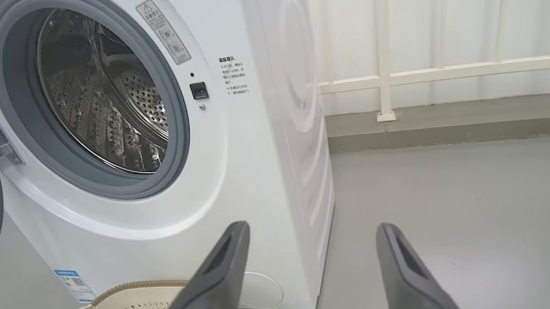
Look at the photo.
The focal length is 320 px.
Is it pixel (x=128, y=111) or pixel (x=544, y=133) that's closer to the camera?
Pixel (x=128, y=111)
Depth reading at pixel (x=374, y=75) (centimetres)?
About 118cm
what depth is pixel (x=24, y=266) at
Use centimetres.
About 101cm
Tell me the distance from the camera to pixel (x=365, y=189). Use centimetres.
About 96cm
Estimate the true distance between pixel (x=544, y=133) and pixel (x=24, y=266). Use centimetres.
About 171cm
What is the distance between the camera and pixel (x=486, y=14) (centimetres)?
About 100cm
Estimate depth: pixel (x=459, y=185). Use centimetres.
About 87cm
Distance from pixel (x=459, y=185) to pixel (x=374, y=75) (centimetres)?
About 51cm
